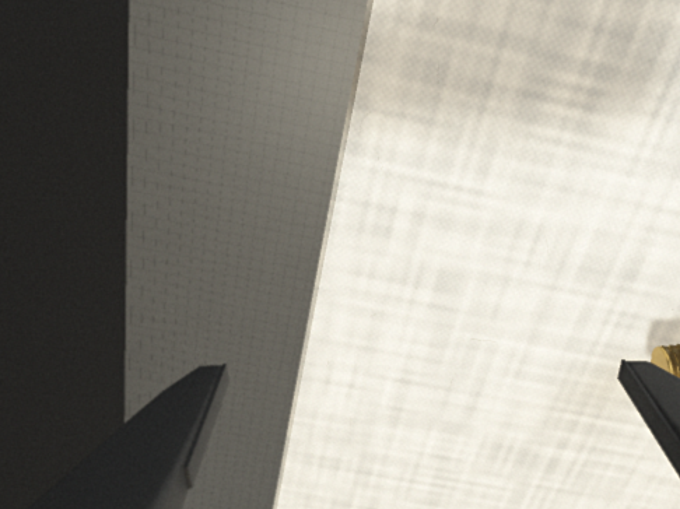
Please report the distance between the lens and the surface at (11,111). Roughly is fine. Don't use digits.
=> Fifty-eight centimetres
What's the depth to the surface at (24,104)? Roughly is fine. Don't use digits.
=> Sixty centimetres
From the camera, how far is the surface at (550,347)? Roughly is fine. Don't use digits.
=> Twenty-five centimetres
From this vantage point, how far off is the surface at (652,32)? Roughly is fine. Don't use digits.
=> Nineteen centimetres
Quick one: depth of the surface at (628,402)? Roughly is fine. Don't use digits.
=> Twenty-six centimetres
